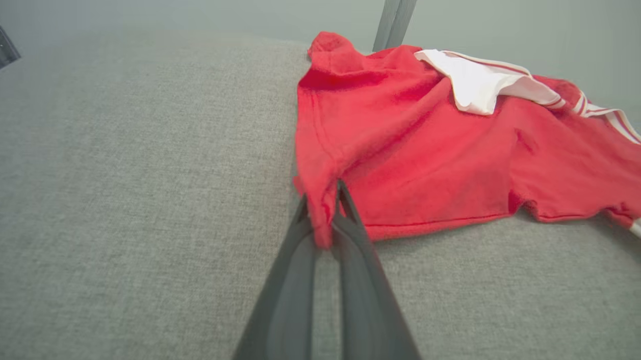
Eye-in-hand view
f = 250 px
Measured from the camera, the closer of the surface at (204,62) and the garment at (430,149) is the garment at (430,149).
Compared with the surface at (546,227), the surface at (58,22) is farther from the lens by 39.4 cm.
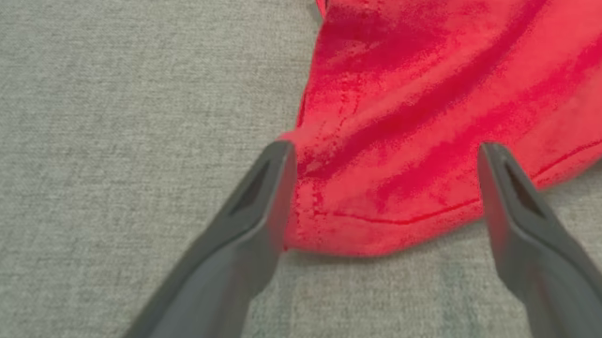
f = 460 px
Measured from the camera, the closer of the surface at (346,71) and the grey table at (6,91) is the surface at (346,71).
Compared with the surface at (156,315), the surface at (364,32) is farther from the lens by 7.4 cm.
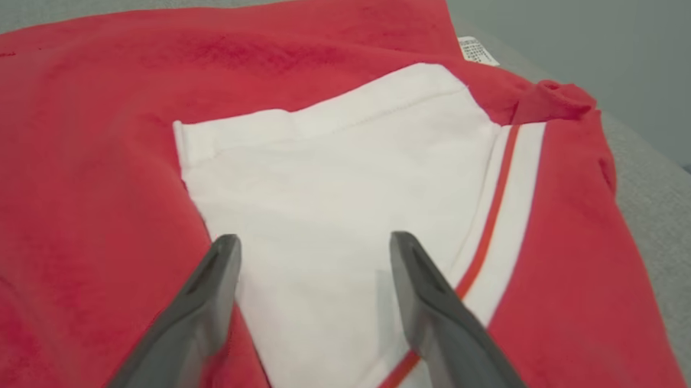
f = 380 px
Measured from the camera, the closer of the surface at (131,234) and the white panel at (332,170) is the surface at (131,234).
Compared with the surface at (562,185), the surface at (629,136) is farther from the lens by 8.6 cm.
